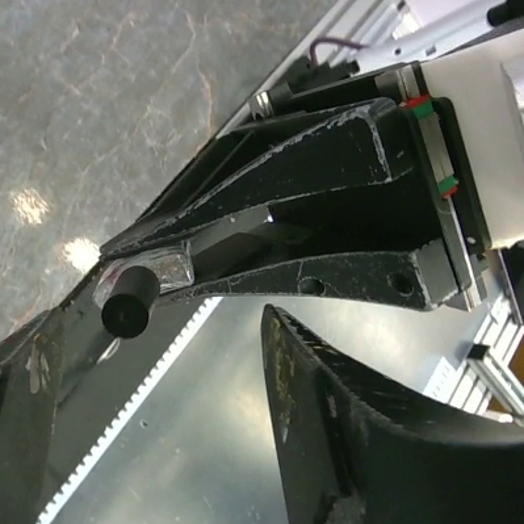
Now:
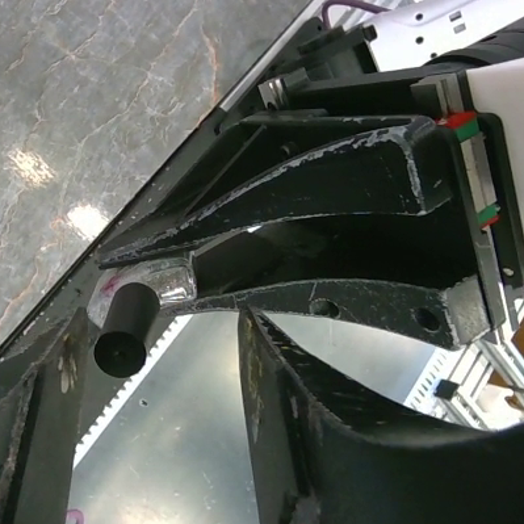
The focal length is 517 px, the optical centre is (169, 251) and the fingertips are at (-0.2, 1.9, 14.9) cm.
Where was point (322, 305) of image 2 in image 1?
[308, 283]
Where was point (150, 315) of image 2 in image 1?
[152, 287]
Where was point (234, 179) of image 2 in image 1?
[226, 173]
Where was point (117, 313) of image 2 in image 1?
[121, 286]
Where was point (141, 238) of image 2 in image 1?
[142, 230]
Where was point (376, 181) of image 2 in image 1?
[348, 157]
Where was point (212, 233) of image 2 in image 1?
[207, 220]
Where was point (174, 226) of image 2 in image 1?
[172, 216]
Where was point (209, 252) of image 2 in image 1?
[207, 250]
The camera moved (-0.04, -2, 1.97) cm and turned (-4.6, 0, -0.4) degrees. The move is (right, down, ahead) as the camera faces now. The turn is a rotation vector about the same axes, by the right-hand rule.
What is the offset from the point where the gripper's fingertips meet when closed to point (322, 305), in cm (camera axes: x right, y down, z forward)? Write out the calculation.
Match in image 1: (308, 283)
Lens distortion: small
Corrected for the turn = (308, 283) rotated by (4.6, 0, 0.4) degrees = (308, 242)
Shift in y = 242 - 305 = -63 px
Pixels from centre = 242 - 251 = -9 px
Depth = (focal length × move down - pixels from centre × move ahead) / shift = (517 × (-2) - (-9) × 1.97) / (-63) = (-1034 - (-17.73)) / (-63) = -1016.27 / (-63) = 16.1 cm
Right of the camera = (x - centre x) × depth / focal length = (322 - 169) × 16.1 / 517 = 4.8 cm
Down from the camera = (y - centre y) × depth / focal length = (305 - 251) × 16.1 / 517 = 1.7 cm
Offset = (right, down, depth) - fingertips = (4.8, 1.7, 16.1) - (-0.2, 1.9, 14.9) = (5.0, -0.2, 1.2) cm
Between the fingers? maybe
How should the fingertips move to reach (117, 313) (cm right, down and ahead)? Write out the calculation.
Match in image 1: (121, 286)
Lens distortion: small
Corrected for the turn = (121, 286) rotated by (4.6, 0, 0.4) degrees = (121, 244)
Shift in y = 244 - 313 = -69 px
Pixels from centre = 244 - 251 = -7 px
Depth = (focal length × move down - pixels from centre × move ahead) / shift = (517 × (-2) - (-7) × 1.97) / (-69) = (-1034 - (-13.79)) / (-69) = -1020.21 / (-69) = 14.8 cm
Right of the camera = (x - centre x) × depth / focal length = (117 - 169) × 14.8 / 517 = -1.5 cm
Down from the camera = (y - centre y) × depth / focal length = (313 - 251) × 14.8 / 517 = 1.8 cm
Offset = (right, down, depth) - fingertips = (-1.5, 1.8, 14.8) - (-0.2, 1.9, 14.9) = (-1.3, -0.1, -0.1) cm
Between the fingers? yes
